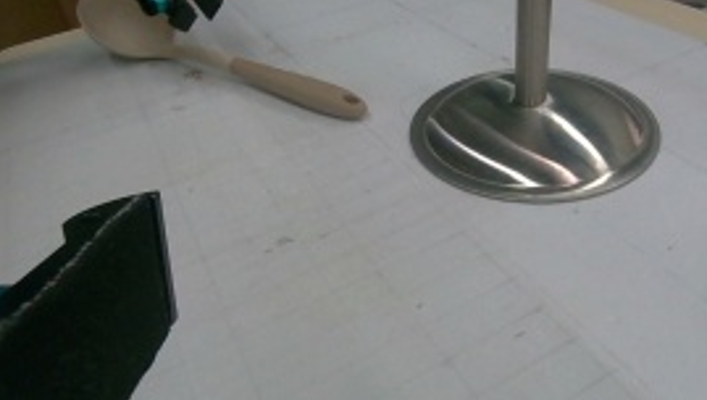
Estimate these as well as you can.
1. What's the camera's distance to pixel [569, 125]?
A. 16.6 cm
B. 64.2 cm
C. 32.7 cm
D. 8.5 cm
C.
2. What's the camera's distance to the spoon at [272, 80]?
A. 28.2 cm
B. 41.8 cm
B.
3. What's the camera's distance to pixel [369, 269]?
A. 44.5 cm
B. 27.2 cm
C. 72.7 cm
B.
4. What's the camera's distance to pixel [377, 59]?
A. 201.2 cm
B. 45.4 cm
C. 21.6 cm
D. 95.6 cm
B.
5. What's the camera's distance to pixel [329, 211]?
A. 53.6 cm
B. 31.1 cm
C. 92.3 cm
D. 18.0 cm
B.
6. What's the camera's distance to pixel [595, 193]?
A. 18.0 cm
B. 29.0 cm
B.
